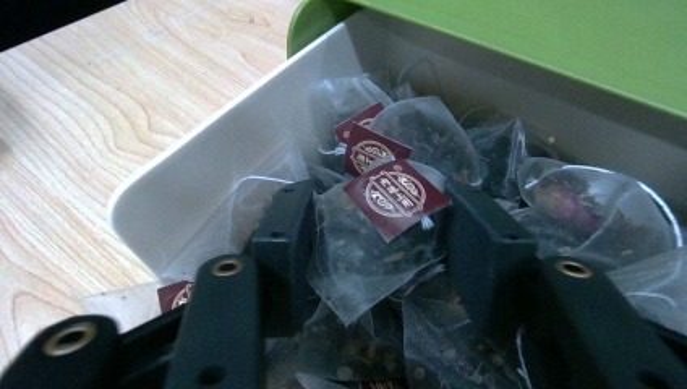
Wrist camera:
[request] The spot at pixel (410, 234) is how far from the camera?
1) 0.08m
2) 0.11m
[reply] 1
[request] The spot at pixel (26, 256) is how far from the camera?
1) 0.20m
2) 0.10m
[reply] 1
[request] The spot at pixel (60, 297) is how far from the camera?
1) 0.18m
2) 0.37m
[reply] 1
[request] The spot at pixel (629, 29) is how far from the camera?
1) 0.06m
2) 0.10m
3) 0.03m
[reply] 2
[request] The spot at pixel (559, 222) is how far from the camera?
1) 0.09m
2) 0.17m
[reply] 1
